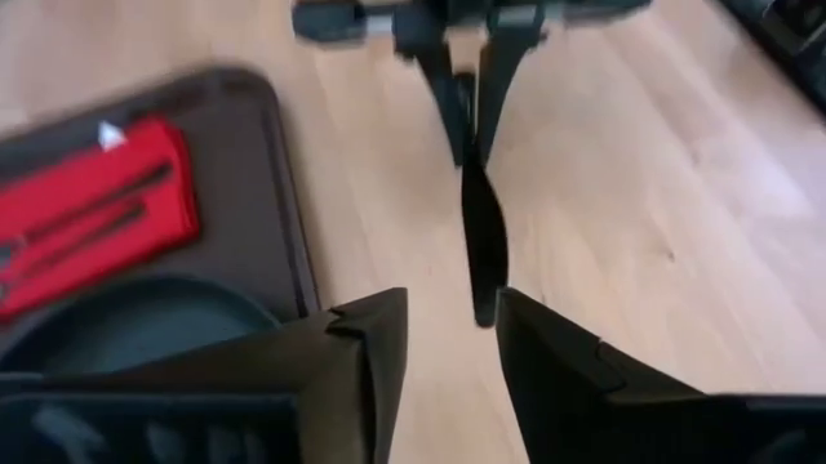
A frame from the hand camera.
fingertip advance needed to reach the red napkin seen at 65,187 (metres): 0.24
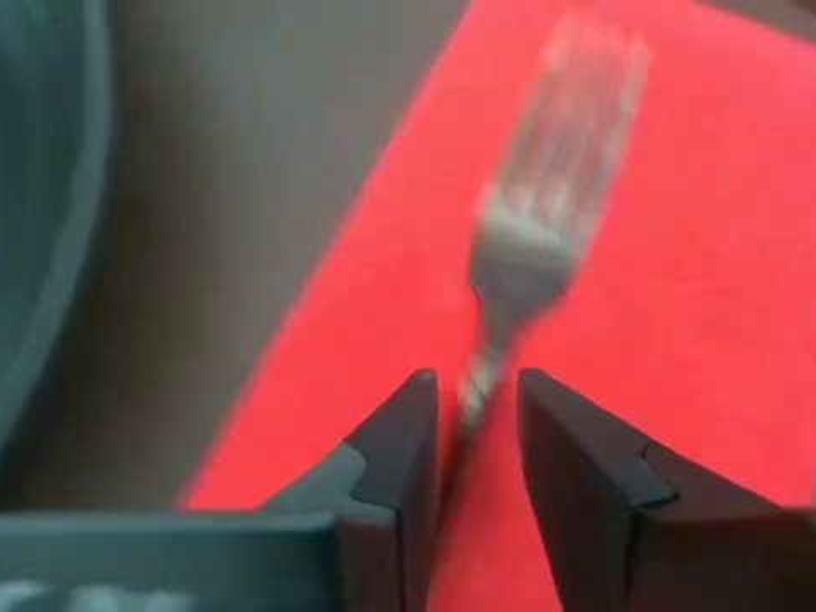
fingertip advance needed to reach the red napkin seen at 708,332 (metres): 0.01
